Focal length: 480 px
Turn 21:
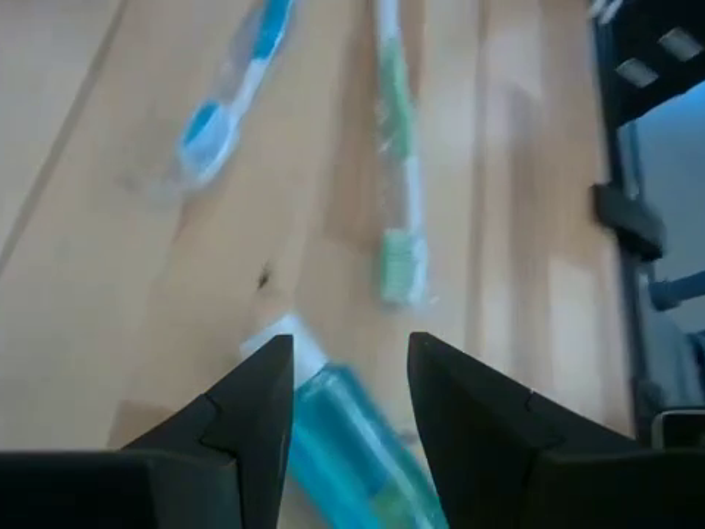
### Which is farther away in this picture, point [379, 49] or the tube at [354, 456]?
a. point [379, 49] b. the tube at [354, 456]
a

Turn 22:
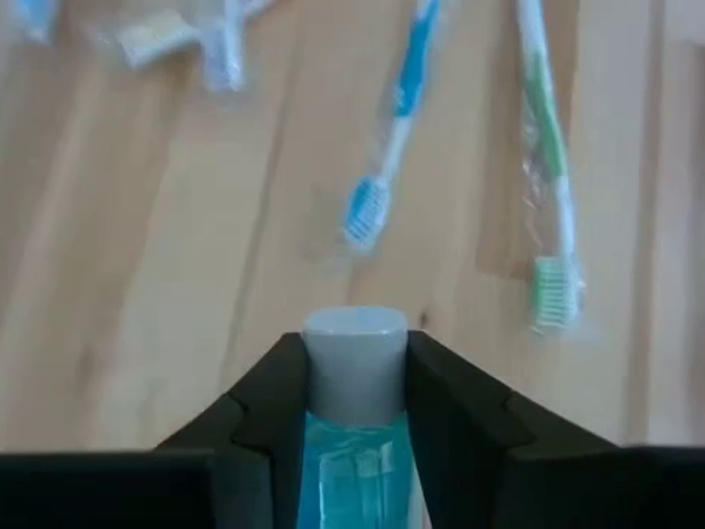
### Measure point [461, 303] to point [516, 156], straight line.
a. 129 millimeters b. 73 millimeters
b

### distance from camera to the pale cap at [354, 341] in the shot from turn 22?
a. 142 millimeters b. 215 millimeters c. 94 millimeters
c

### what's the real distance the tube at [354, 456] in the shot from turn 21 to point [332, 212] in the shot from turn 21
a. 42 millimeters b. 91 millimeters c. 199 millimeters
b

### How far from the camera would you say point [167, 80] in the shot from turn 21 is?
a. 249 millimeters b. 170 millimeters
b

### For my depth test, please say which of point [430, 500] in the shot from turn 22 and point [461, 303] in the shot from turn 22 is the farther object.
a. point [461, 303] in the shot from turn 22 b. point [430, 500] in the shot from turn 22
a

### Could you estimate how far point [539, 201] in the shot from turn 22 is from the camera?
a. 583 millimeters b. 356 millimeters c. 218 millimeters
c

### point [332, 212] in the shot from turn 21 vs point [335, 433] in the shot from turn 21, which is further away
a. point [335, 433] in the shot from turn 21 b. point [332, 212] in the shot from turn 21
b

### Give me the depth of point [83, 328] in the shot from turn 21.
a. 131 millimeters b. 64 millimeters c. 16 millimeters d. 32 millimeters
a

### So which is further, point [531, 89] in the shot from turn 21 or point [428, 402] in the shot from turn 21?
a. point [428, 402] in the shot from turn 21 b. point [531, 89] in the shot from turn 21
b

